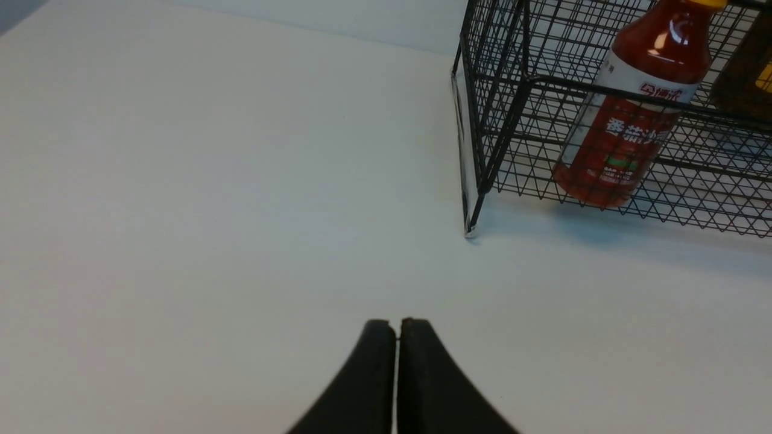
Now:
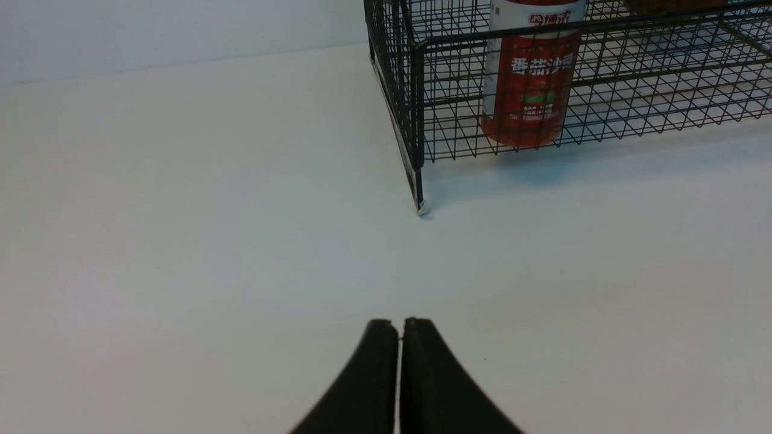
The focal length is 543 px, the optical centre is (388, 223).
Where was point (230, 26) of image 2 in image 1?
[329, 1]
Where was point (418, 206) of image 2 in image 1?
[469, 229]
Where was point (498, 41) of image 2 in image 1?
[601, 97]
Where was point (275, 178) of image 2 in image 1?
[336, 160]
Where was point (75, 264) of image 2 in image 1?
[128, 185]
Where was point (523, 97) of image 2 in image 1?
[607, 158]
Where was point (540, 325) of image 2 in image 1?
[560, 381]
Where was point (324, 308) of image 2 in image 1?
[355, 301]
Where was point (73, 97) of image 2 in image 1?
[162, 23]
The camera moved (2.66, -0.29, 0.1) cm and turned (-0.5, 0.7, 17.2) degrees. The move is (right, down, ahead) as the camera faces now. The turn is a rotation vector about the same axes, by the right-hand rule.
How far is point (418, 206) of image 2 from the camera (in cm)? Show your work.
Same point in image 1: (469, 229)
Lens distortion: small
With the camera's turn undone = (469, 229) rotated by (0.5, -0.7, -17.2) degrees = (460, 201)
Shift in x = 460 - 418 = 42 px
Pixels from centre = 460 - 388 = 72 px
Depth = (focal length · move right - pixels from centre · move ahead) / shift = (543 · 2.66 - 72 · 0.1) / 42 = (1444.38 - 7.2) / 42 = 1437.18 / 42 = 34.2 cm
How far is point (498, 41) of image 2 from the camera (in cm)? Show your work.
Same point in image 1: (601, 97)
Lens distortion: small
With the camera's turn undone = (601, 97) rotated by (0.5, -0.7, -17.2) degrees = (547, 36)
Shift in x = 547 - 498 = 49 px
Pixels from centre = 547 - 388 = 159 px
Depth = (focal length · move right - pixels from centre · move ahead) / shift = (543 · 2.66 - 159 · 0.1) / 49 = (1444.38 - 15.9) / 49 = 1428.48 / 49 = 29.2 cm
